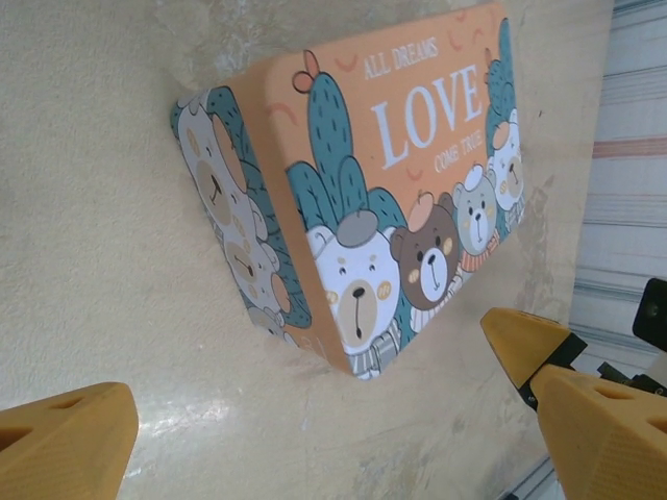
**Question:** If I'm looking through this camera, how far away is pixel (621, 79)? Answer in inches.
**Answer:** Close to 25.0 inches.

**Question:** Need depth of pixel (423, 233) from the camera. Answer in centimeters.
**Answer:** Maybe 18.4 centimeters.

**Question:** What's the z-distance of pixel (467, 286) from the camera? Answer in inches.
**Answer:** Approximately 14.7 inches.

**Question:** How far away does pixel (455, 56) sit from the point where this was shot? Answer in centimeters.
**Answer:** I'd estimate 18.5 centimeters.

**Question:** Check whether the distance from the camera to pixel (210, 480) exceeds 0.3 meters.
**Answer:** no

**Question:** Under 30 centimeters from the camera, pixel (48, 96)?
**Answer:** yes

